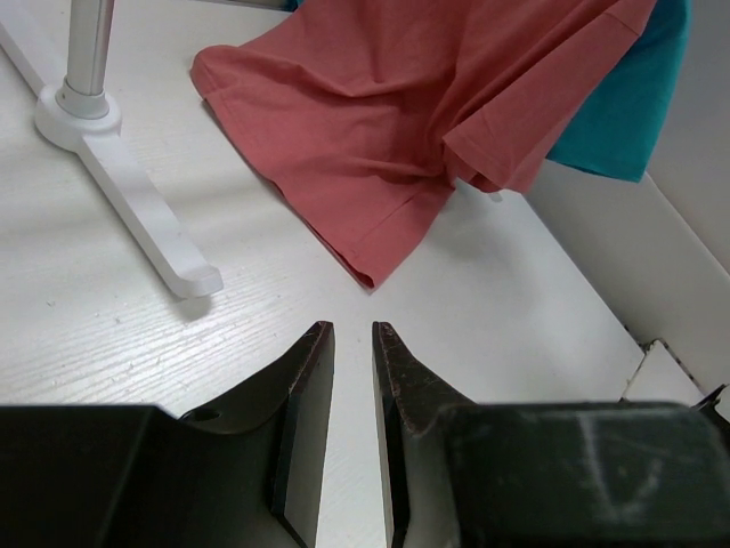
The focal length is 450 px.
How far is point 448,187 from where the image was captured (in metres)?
0.604

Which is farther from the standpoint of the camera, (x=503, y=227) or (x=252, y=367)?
(x=503, y=227)

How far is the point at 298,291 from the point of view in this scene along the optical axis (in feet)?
1.314

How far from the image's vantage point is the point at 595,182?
2.289 feet

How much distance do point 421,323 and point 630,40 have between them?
33.9 centimetres

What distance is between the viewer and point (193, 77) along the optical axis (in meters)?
0.468

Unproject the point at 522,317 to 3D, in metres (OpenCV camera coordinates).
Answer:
(0.192, 0.047, 0.554)

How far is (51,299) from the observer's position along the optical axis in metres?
0.294

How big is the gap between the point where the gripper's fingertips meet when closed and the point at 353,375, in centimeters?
24.5

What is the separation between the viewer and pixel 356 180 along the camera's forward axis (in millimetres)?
517

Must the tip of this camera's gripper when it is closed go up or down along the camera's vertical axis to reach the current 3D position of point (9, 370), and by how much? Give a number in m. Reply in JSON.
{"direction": "down", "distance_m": 0.037}

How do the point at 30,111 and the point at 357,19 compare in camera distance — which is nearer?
the point at 30,111

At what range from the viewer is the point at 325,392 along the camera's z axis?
0.412 feet

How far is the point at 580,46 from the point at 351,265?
312 mm

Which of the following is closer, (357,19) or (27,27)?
(27,27)

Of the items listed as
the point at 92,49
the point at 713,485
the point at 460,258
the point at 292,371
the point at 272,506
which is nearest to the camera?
the point at 713,485

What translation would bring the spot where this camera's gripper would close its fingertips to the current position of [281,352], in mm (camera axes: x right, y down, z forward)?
(-65, 42, 212)

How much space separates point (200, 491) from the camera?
0.044 metres

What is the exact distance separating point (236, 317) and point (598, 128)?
45.0 centimetres

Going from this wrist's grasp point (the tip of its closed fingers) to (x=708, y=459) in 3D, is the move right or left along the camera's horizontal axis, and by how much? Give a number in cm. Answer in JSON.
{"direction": "right", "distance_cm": 3.0}

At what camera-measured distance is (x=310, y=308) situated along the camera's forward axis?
398mm

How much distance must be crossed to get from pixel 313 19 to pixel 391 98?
153 mm

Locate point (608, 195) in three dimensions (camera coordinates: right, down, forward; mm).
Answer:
(374, -132, 690)

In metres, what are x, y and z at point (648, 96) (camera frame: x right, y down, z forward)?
(0.303, -0.198, 0.477)

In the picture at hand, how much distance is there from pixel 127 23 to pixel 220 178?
0.210 metres

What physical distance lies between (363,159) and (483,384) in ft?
0.948

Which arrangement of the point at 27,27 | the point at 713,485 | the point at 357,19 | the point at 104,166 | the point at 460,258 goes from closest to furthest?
the point at 713,485 < the point at 104,166 < the point at 27,27 < the point at 460,258 < the point at 357,19
